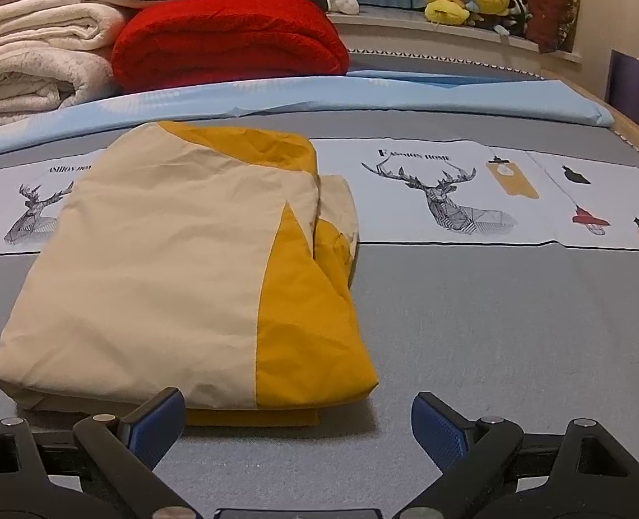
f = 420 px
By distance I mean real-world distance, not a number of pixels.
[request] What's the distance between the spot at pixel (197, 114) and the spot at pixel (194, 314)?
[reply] The distance is about 67.4cm.
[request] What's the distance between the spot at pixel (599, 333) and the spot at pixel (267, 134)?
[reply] The distance is about 44.4cm.
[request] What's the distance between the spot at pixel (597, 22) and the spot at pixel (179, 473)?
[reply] The distance is about 179.8cm.
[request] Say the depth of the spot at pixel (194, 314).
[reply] Estimated at 29.1cm.
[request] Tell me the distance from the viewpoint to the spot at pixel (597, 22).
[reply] It's 113.5cm away.
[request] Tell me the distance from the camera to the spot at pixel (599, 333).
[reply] I'd say 37.3cm.
